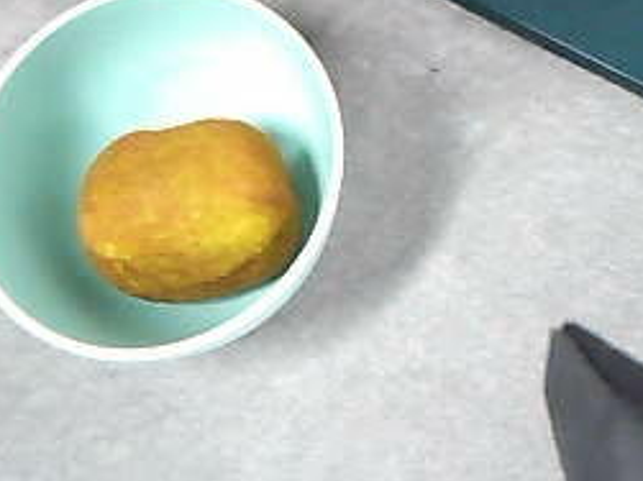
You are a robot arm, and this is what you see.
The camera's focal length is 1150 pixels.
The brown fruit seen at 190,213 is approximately 7 cm in width.
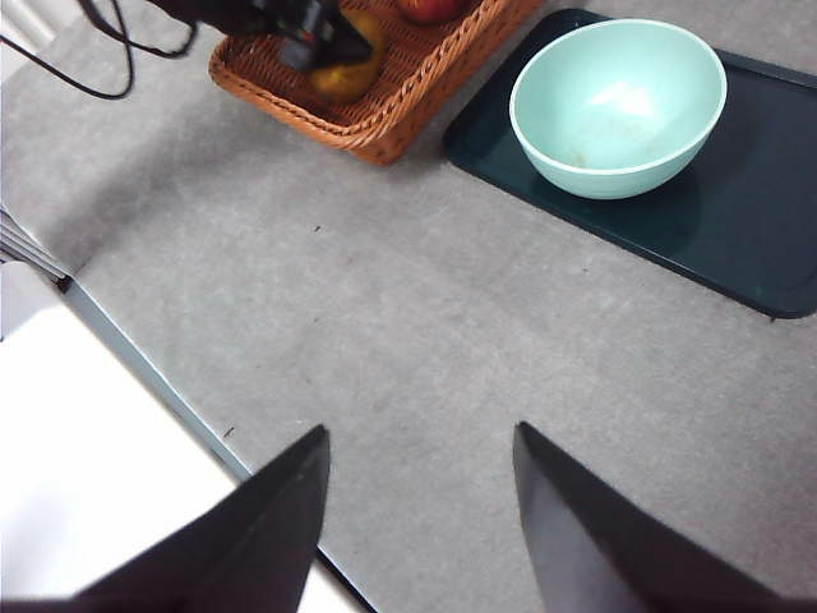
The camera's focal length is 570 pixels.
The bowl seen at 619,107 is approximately 12 cm in width.
